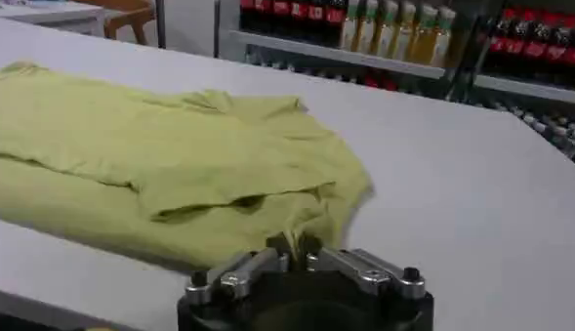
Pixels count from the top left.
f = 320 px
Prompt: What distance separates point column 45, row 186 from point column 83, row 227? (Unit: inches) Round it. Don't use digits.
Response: three inches

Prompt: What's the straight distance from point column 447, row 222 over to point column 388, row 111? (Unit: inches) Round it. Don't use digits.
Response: eleven inches

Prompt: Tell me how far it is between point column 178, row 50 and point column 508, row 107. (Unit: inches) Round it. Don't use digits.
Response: seventy-three inches

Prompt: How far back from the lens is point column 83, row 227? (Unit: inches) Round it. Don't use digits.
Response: nine inches

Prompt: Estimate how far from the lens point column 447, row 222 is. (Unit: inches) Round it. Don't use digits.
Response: twelve inches

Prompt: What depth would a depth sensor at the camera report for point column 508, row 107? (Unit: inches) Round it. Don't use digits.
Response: fifty-six inches

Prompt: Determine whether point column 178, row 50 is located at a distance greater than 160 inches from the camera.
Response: no

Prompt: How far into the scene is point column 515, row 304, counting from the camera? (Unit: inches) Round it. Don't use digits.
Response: nine inches

